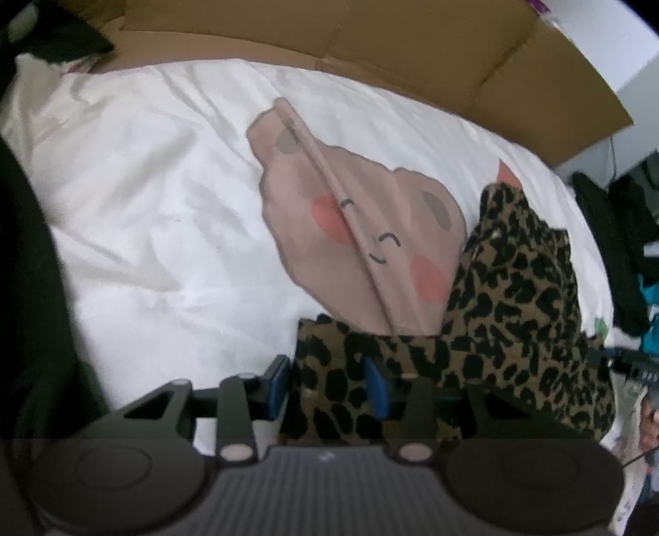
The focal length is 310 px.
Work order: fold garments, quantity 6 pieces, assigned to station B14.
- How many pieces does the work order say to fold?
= The work order says to fold 6 pieces.
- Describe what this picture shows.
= A gripper with two blue-tipped fingers reaches toward a piece of leopard-print cloth lying on white fabric with a smiling cartoon face, with cardboard behind it.
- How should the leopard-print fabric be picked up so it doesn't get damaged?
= Pinch it gently and lift slowly.
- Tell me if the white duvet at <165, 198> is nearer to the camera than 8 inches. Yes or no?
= Yes
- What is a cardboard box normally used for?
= It is normally used for storing or shipping things.
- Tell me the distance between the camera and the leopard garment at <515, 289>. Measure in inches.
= 7.4
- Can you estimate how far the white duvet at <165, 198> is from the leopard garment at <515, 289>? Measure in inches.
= 9.3
